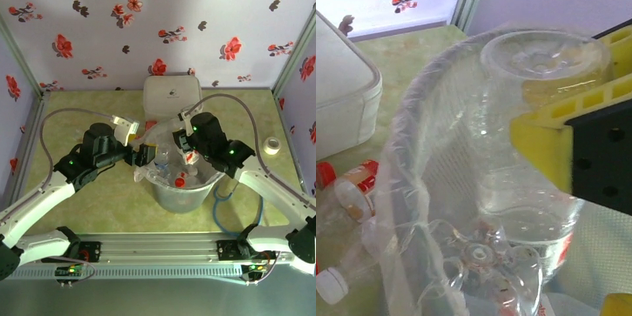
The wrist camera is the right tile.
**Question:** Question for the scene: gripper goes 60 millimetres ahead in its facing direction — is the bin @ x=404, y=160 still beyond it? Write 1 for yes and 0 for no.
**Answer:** 0

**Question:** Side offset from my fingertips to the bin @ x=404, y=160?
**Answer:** Looks like 0.011 metres to the left.

